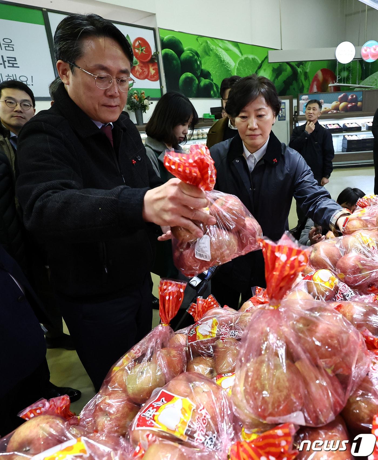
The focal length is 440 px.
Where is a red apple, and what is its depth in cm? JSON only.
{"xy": [271, 387], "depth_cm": 64.7}
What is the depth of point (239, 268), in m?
1.474
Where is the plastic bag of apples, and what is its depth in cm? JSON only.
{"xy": [295, 352], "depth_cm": 67.5}
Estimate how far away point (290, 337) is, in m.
0.677
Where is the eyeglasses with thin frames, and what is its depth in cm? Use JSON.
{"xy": [108, 80], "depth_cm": 98.5}
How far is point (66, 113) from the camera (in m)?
1.026
